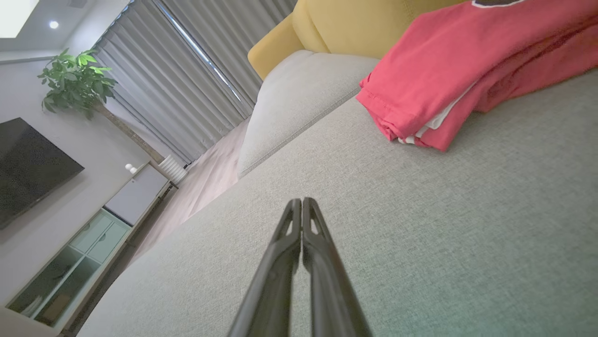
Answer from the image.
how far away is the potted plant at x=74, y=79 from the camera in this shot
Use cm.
Roughly 248 centimetres
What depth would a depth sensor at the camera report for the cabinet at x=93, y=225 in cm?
Roughly 190 centimetres
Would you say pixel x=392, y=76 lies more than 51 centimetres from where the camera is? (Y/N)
N
